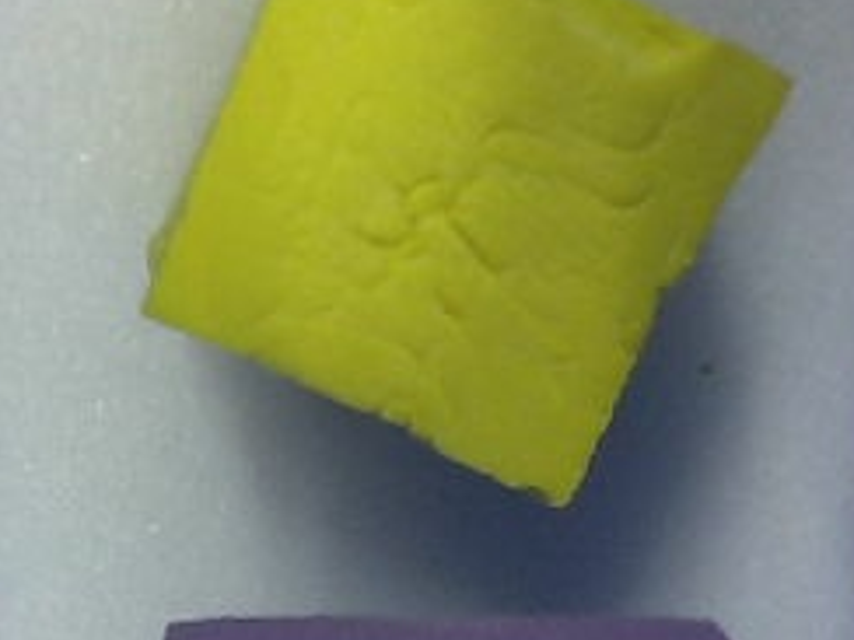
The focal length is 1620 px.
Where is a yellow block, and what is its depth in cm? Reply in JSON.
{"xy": [467, 162], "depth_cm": 19.2}
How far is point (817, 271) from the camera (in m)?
0.257
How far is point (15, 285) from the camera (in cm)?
25.4
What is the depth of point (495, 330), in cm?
19.7
